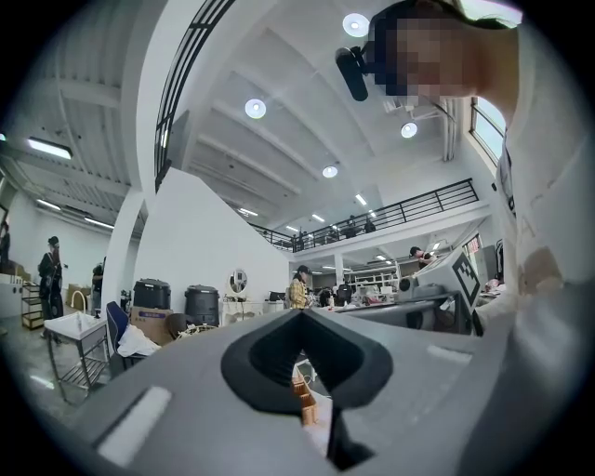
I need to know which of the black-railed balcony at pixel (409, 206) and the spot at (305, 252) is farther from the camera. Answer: the spot at (305, 252)
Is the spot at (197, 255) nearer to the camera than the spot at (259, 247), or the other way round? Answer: the spot at (197, 255)
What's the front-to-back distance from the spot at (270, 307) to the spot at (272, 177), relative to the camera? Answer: approximately 294cm
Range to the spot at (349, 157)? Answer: approximately 511cm
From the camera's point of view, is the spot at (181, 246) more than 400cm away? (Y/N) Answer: N
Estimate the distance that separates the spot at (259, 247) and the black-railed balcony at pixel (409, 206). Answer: approximately 505cm
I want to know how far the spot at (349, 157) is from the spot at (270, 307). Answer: approximately 603cm
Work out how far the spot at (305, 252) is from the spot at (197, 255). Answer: approximately 446cm
